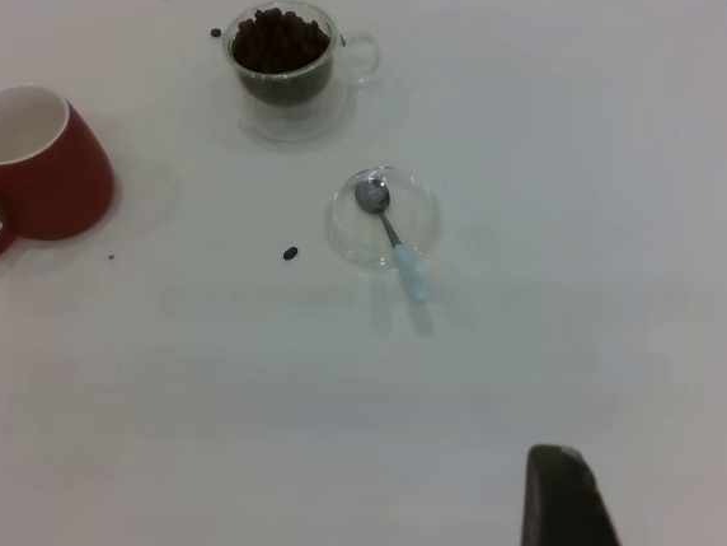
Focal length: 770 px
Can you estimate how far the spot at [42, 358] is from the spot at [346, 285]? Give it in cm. I'd say 21.3 centimetres.
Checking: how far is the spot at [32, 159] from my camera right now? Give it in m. Maybe 0.525 metres.
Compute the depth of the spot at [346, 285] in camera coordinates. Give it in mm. Roughly 551 millimetres from the viewpoint.
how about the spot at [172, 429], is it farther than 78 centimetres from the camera no
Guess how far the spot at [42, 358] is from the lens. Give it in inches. 21.0 inches or so.
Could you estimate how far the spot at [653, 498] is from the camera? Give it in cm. The spot at [653, 498] sits about 45.7 centimetres away.
